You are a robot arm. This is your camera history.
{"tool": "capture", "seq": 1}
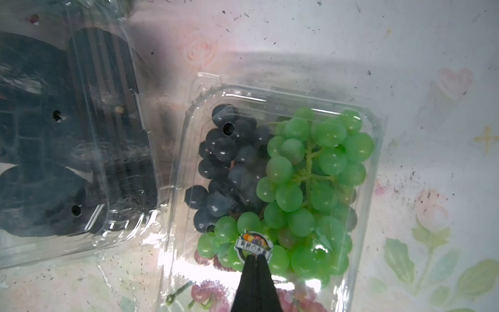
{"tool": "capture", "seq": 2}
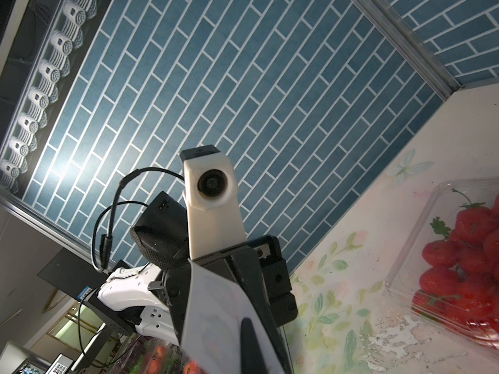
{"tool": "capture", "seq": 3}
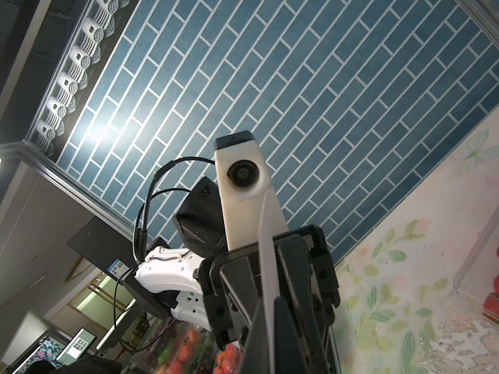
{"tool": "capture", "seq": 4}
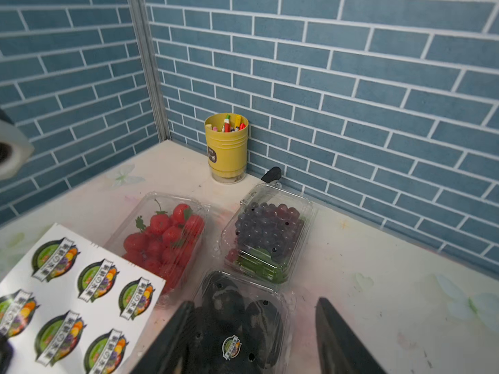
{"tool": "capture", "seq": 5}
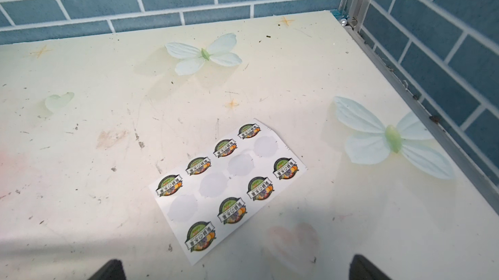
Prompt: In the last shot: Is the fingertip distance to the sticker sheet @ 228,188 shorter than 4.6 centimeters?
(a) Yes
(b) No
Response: b

